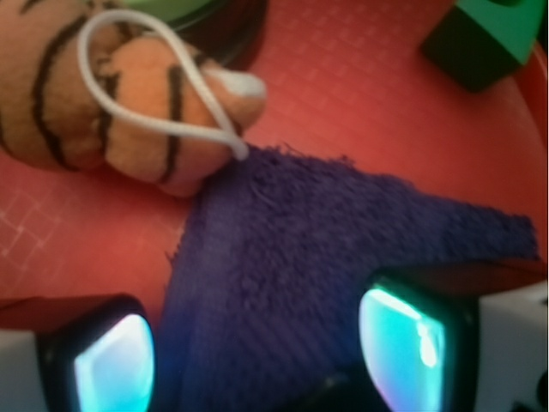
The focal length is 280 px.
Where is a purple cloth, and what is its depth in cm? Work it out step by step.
Pixel: (326, 249)
Endpoints: (248, 158), (358, 344)
Span in the image = sqrt((358 - 248)^2 + (344 - 158)^2) = 216 px
Real span ≈ 5.4 cm
Distance = focal length * real span / span in the image = 280 * 5.4 / 216 = 7.0 cm
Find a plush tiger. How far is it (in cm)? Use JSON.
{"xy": [141, 90], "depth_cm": 4.7}
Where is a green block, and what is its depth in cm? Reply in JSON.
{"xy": [493, 35], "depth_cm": 8.0}
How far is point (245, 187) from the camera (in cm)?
7.3
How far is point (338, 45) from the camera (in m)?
0.106
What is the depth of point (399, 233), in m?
0.074
